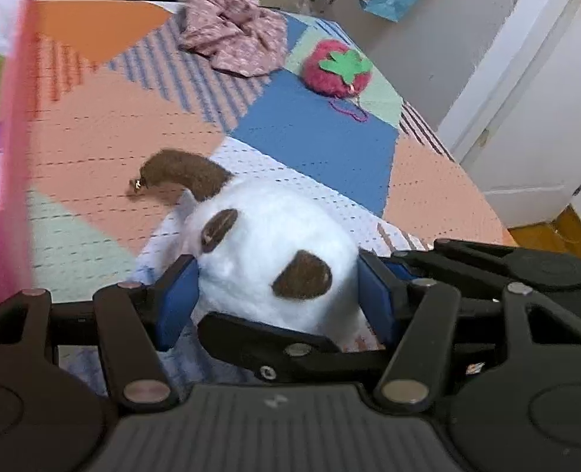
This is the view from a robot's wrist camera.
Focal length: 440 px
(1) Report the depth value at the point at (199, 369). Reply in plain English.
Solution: The camera is 205 millimeters from the point at (199, 369).
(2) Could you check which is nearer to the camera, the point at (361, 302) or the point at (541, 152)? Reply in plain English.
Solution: Looks like the point at (361, 302).
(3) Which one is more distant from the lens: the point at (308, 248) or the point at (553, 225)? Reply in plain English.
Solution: Looks like the point at (553, 225).
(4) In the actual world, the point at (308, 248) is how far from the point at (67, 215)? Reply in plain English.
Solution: The distance is about 150 millimeters.
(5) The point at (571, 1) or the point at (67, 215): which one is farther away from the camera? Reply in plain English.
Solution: I think the point at (571, 1).
